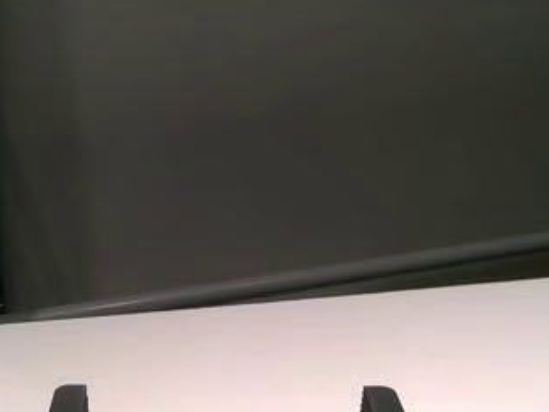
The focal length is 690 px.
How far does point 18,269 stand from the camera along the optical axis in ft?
2.834

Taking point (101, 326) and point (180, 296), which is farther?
point (180, 296)

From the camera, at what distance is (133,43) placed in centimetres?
81.9

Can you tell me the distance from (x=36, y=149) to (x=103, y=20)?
0.574ft

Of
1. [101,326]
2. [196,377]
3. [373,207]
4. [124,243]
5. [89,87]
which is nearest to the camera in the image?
[196,377]

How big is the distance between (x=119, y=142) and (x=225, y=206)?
0.171 m

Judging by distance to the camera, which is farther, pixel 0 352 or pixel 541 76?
pixel 541 76

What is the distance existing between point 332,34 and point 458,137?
0.258m

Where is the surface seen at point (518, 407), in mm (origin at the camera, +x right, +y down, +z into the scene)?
(124, 104, 370)

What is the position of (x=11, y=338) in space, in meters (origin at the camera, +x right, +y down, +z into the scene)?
(-0.163, 0.082, 0.411)

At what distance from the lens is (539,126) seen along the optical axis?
1.088 m

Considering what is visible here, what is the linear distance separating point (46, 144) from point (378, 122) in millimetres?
450

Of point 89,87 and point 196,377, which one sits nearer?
point 196,377

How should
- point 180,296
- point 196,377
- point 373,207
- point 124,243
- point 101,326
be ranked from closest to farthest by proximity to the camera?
point 196,377, point 101,326, point 180,296, point 124,243, point 373,207

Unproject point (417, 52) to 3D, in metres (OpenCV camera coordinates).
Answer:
(0.190, -0.207, 0.968)

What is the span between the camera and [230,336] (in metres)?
0.425

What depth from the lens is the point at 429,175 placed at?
3.425ft

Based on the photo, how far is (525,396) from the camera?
379 mm

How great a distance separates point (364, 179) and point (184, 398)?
2.224ft

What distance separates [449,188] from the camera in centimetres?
106.5

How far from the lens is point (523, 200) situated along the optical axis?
112.6 cm

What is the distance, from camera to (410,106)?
3.253ft

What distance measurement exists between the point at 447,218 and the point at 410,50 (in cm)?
27.0
